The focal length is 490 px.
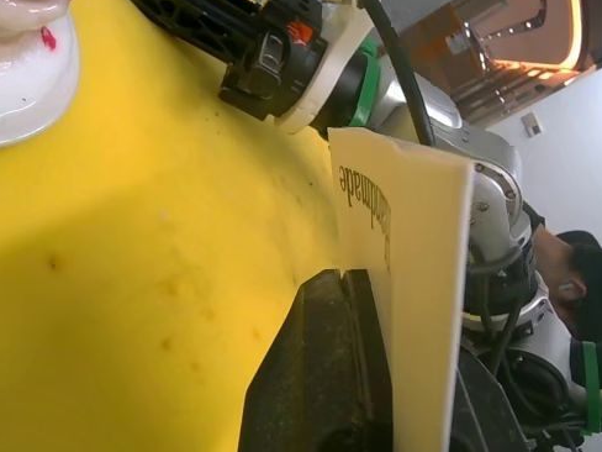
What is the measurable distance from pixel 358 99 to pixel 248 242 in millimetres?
96

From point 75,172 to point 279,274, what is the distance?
0.353 ft

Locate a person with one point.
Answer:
[589, 294]

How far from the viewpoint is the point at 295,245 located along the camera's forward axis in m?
0.263

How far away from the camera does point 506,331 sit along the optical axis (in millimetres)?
290

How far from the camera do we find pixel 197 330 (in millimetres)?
169

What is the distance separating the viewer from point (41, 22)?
124 mm

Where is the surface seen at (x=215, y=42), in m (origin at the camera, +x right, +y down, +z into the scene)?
(-0.042, -0.090, 0.243)

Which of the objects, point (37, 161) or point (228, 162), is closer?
point (37, 161)

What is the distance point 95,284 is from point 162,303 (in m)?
0.026

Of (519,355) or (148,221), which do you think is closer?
(148,221)

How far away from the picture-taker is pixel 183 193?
0.197 meters

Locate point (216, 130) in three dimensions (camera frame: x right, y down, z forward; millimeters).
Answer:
(-42, -47, 242)

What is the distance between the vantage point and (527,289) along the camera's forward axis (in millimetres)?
283

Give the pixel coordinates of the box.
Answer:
(410, 257)

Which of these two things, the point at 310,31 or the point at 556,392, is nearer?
the point at 310,31

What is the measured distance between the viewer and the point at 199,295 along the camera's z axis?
0.178 meters

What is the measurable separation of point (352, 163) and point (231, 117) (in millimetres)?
185

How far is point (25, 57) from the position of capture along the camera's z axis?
13.5 centimetres
